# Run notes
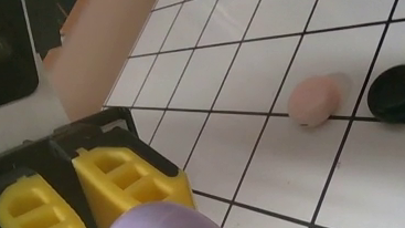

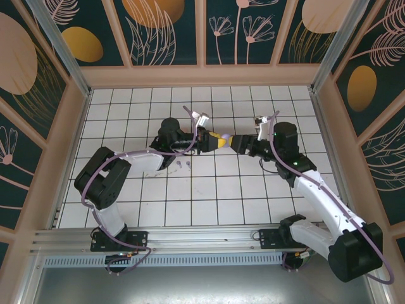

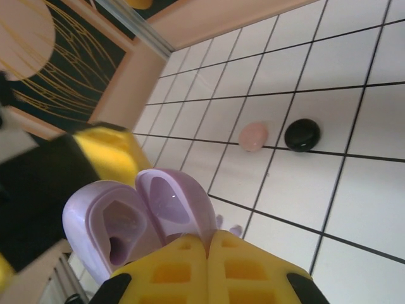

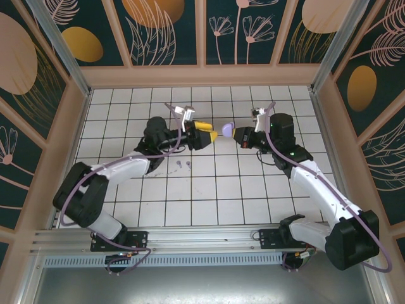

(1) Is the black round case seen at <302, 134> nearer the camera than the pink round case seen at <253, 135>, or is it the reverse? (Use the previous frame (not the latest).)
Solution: the black round case
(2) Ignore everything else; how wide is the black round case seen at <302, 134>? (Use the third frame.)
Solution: 4.9 cm
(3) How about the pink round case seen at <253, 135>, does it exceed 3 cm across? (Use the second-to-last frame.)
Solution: yep
